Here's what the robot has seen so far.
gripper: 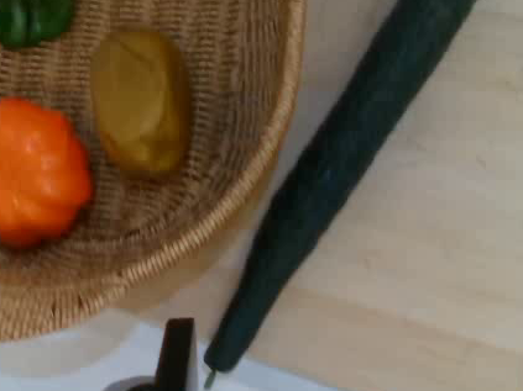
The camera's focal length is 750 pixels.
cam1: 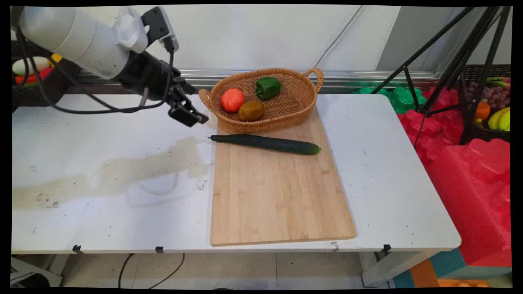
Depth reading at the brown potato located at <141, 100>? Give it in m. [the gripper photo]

0.406 metres or so.

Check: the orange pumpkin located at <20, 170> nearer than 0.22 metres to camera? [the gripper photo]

No

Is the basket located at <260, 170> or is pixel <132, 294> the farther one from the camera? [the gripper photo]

Pixel <132, 294> is further away.

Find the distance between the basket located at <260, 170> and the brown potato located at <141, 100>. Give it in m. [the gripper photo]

They're about 0.084 metres apart.

